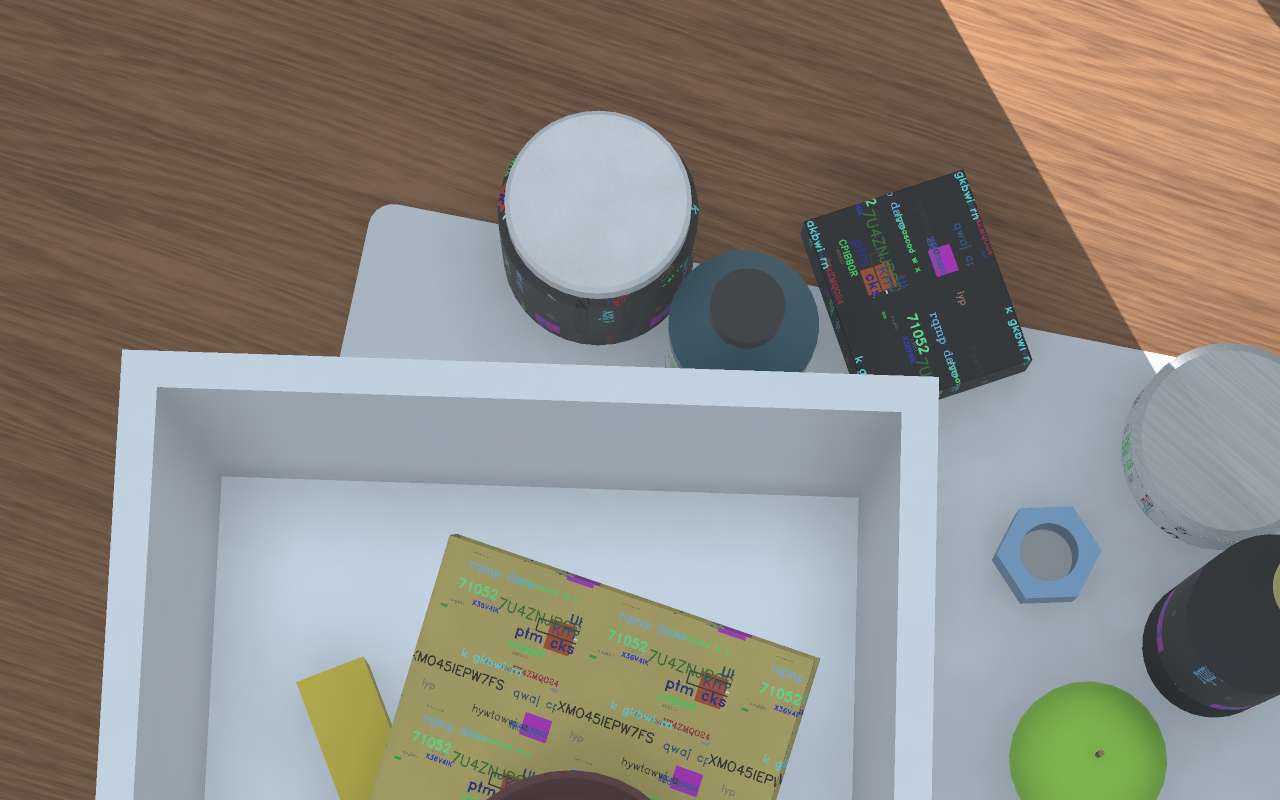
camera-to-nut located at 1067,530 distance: 1.46 meters.
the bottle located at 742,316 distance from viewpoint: 1.36 meters.
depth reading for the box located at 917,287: 1.47 meters.
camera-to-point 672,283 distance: 1.42 meters.
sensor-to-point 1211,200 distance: 1.51 meters.
